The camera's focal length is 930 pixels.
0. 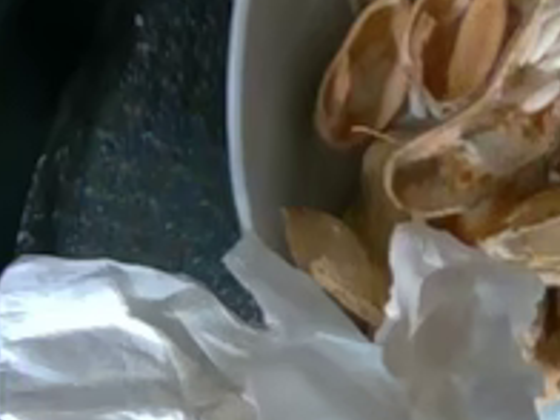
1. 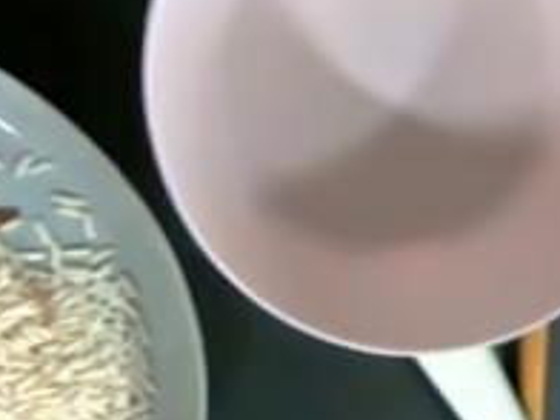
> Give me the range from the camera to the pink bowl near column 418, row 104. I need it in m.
0.240 m
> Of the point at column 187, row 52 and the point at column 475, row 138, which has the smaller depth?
The point at column 187, row 52
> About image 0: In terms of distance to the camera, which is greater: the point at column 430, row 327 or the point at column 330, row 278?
The point at column 330, row 278
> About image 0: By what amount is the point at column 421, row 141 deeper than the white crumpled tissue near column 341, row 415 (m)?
0.027 m
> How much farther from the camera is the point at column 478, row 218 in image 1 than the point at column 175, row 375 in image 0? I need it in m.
0.131 m
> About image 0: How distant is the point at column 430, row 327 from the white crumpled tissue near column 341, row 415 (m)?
0.014 m
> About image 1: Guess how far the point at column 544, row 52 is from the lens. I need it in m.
0.236 m
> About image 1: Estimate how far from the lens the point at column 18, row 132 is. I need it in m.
0.226 m
